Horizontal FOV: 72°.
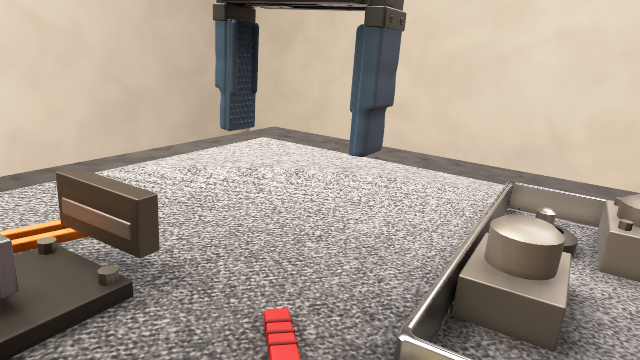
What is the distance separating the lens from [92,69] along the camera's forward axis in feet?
8.29

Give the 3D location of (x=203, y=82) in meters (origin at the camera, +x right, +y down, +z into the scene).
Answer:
(-0.867, -0.726, 3.279)

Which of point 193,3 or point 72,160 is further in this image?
point 193,3

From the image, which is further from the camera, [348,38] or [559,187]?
[348,38]

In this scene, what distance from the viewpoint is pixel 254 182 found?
30.94 inches

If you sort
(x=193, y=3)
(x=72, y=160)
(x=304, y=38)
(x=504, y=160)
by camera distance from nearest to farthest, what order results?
(x=72, y=160), (x=504, y=160), (x=193, y=3), (x=304, y=38)

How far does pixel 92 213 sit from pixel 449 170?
775 mm

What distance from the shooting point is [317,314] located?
41.0 cm

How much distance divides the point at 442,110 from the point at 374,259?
2.52 m

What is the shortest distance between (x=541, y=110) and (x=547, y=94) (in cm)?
9.5

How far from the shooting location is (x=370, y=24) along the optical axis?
0.24 m

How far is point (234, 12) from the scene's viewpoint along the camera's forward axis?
295 mm

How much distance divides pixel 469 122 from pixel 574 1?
0.85 meters

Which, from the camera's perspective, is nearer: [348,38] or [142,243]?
[142,243]

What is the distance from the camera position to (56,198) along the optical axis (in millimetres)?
644

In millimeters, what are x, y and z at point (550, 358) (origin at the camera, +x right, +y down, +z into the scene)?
(195, 151, 372)

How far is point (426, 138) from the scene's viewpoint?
9.742ft

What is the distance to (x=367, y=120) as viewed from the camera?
25.5 centimetres

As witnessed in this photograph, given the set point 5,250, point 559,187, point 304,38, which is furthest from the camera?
point 304,38

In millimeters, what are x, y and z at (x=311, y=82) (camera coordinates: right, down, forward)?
(-64, -738, 3334)

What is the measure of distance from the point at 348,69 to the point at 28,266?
9.546 feet

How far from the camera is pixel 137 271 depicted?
461 mm

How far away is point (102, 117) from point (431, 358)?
108.74 inches
